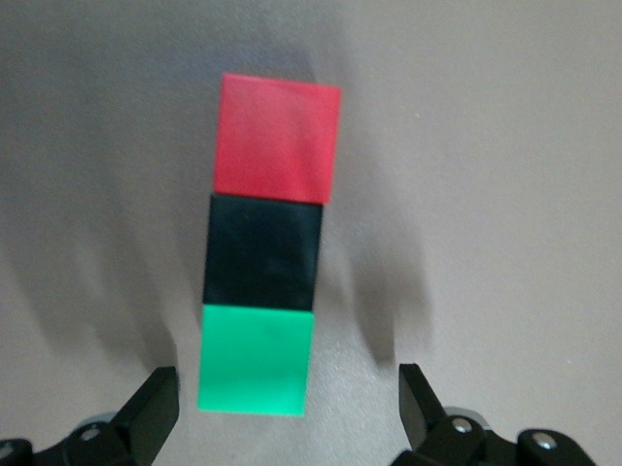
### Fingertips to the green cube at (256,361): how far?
48 millimetres

